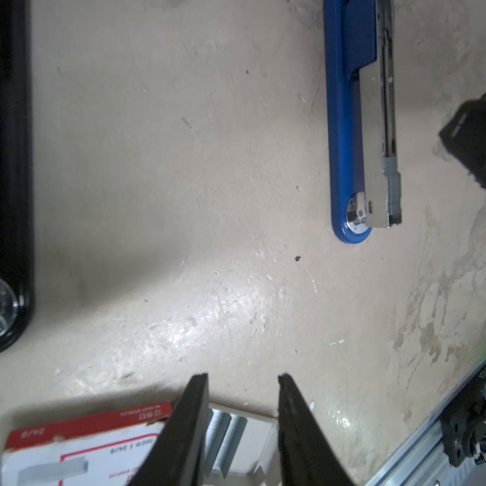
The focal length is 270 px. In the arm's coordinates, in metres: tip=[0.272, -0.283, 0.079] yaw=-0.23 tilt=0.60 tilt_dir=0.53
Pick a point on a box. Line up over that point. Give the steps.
Box: at (93, 451)
Going straight down, the gripper lands at: (185, 324)
Offset right in the image ≈ -0.046 m
Offset up in the image ≈ -0.044 m
Image right, in the arm's axes = (cos(yaw), sin(yaw)) = (cos(-0.23), sin(-0.23)) = (0.974, -0.228)
Image up, in the arm's axes = (-sin(yaw), cos(yaw)) = (0.228, 0.974)
Move = offset right × image right + offset up × image up = -0.046 × (0.974, -0.228) + (-0.044) × (0.228, 0.974) = (-0.055, -0.032) m
Goal = tip + move = (0.272, -0.283) + (-0.055, -0.032) = (0.217, -0.315) m
Distance to move = √((-0.055)² + (-0.032)²) = 0.064 m
Already lined up (within 0.02 m)? 0.064 ≥ 0.02, so no
